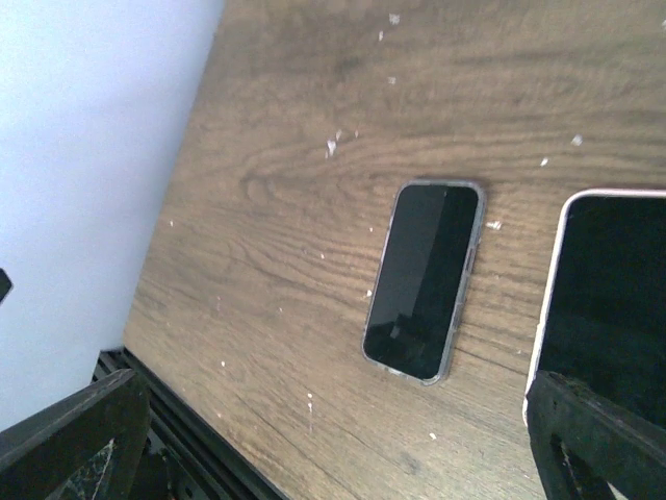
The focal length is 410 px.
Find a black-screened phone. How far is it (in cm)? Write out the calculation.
Pixel: (425, 279)
Edges: (399, 374), (446, 180)
Size in the image = √((446 - 399)² + (374 - 180)²) = 200 px
Physical size ≈ 15.3 cm
Depth = focal length · physical size / size in the image = 410 · 15.3 / 200 = 31.4 cm
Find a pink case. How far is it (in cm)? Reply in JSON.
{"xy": [609, 303], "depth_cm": 22.6}
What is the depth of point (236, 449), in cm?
41.6
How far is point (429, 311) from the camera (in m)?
0.300
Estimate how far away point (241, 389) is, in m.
0.431
